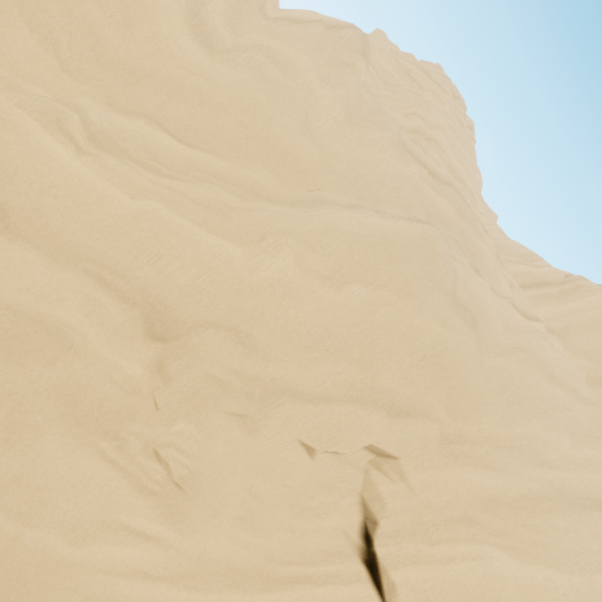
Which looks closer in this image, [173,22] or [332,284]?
[332,284]

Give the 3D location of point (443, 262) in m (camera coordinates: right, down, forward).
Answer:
(2.58, -0.69, 7.58)

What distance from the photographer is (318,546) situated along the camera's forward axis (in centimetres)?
764

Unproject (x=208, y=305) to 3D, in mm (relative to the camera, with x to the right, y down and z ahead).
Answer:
(-1568, 86, 7015)

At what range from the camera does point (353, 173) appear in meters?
8.92

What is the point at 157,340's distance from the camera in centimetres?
694

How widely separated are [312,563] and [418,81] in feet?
63.0

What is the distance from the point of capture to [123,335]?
671 cm

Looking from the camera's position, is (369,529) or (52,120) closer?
(52,120)

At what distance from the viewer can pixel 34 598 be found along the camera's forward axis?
617 centimetres

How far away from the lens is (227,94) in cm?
840

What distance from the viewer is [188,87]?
26.8ft

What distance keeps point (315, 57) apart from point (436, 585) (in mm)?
9948

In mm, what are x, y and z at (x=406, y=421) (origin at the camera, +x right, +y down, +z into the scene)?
(1883, 2147, 7308)

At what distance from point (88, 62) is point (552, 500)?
1153 centimetres

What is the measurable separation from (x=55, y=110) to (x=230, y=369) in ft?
16.0

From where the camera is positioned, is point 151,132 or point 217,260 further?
point 151,132

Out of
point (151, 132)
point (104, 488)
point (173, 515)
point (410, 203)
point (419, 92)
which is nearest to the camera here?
point (104, 488)

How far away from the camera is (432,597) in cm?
643

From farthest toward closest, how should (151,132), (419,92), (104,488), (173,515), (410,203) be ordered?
(419,92) > (410,203) > (151,132) > (173,515) > (104,488)

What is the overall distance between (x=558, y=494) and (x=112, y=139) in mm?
10022

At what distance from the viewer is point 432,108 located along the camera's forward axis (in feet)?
53.7

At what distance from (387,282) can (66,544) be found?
6.68 meters
